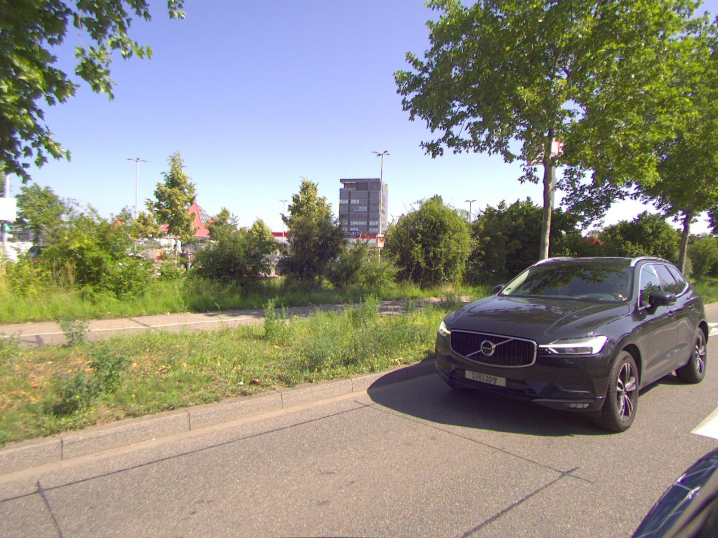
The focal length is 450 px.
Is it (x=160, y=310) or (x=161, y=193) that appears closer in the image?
(x=160, y=310)

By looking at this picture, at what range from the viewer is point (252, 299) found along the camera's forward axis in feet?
45.4

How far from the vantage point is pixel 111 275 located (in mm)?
12107

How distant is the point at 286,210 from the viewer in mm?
26384

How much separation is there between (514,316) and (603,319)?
0.81 meters

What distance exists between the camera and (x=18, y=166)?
5.62m

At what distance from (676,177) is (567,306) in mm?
20920

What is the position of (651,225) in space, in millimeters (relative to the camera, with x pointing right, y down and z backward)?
(27062, -3886, -43204)

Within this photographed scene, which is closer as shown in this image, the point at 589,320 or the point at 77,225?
the point at 589,320

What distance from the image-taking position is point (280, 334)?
7.32 metres

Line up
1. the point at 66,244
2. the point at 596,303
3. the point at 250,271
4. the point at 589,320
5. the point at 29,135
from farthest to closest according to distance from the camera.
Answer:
the point at 250,271
the point at 66,244
the point at 29,135
the point at 596,303
the point at 589,320

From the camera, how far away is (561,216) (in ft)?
90.5

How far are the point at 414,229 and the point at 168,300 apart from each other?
40.4 ft

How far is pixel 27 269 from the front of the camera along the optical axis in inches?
435

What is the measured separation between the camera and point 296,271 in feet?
56.6

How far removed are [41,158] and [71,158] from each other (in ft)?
1.54

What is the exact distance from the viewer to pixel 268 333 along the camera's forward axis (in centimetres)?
742

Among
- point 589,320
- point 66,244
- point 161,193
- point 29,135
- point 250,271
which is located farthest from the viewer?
point 161,193

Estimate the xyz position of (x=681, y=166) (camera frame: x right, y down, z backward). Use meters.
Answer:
(14.13, -4.34, -20.55)

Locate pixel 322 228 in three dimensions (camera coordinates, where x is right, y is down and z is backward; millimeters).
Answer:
(-1388, -1463, -16584)

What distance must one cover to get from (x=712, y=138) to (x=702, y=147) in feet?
4.13

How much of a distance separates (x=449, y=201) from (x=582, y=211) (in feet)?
38.0

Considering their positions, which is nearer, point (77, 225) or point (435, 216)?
point (77, 225)
